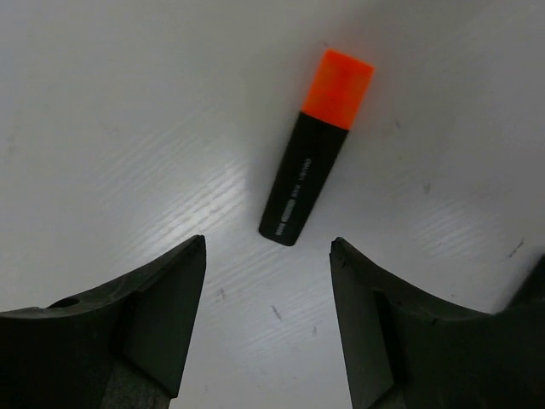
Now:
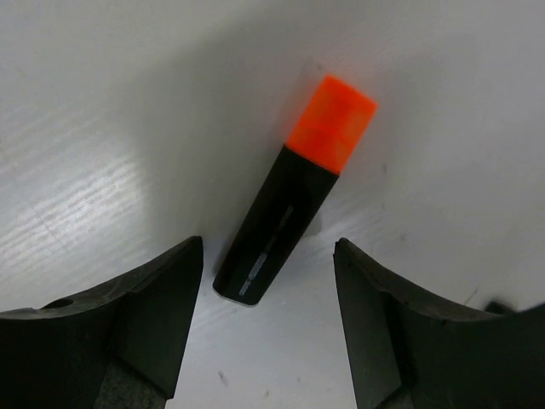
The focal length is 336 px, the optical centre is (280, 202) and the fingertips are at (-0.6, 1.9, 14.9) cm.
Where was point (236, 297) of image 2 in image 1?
[275, 238]
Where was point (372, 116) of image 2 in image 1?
[370, 78]
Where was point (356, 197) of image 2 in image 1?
[373, 150]
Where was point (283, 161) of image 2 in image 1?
[301, 123]
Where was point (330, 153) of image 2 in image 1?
[338, 113]
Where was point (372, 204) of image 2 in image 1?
[389, 155]
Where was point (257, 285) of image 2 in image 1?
[291, 227]
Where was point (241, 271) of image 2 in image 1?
[276, 214]
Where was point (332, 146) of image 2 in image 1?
[339, 108]
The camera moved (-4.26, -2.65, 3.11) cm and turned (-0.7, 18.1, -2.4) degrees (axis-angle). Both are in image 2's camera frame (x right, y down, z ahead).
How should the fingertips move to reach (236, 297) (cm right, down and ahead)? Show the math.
Same point in image 1: (275, 238)
Lens distortion: small
Without the rotation = (275, 238) rotated by (0.7, -18.1, 2.4) degrees = (163, 233)
Parallax in x = 163 - 236 = -73 px
Pixels from centre = 163 - 280 = -117 px
Depth = (focal length · move right - pixels from centre · move ahead) / parallax = (336 · (-4.26) - (-117) · 3.11) / (-73) = (-1431.36 - (-363.87)) / (-73) = -1067.49 / (-73) = 14.6 cm
Right of the camera = (x - centre x) · depth / focal length = (236 - 280) · 14.6 / 336 = -1.9 cm
Down from the camera = (y - centre y) · depth / focal length = (297 - 202) · 14.6 / 336 = 4.1 cm
From the fingertips = (right, down, depth) - fingertips = (-1.9, 4.1, 14.6) - (-0.6, 1.9, 14.9) = (-1.3, 2.2, -0.3) cm
Between the fingers? maybe
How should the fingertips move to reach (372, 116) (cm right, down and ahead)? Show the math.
Same point in image 1: (370, 78)
Lens distortion: small
Without the rotation = (370, 78) rotated by (0.7, -18.1, 2.4) degrees = (267, 79)
Parallax in x = 267 - 372 = -105 px
Pixels from centre = 267 - 280 = -13 px
Depth = (focal length · move right - pixels from centre · move ahead) / parallax = (336 · (-4.26) - (-13) · 3.11) / (-105) = (-1431.36 - (-40.43)) / (-105) = -1390.93 / (-105) = 13.2 cm
Right of the camera = (x - centre x) · depth / focal length = (372 - 280) · 13.2 / 336 = 3.6 cm
Down from the camera = (y - centre y) · depth / focal length = (116 - 202) · 13.2 / 336 = -3.4 cm
From the fingertips = (right, down, depth) - fingertips = (3.6, -3.4, 13.2) - (-0.6, 1.9, 14.9) = (4.2, -5.3, -1.7) cm
Between the fingers? no
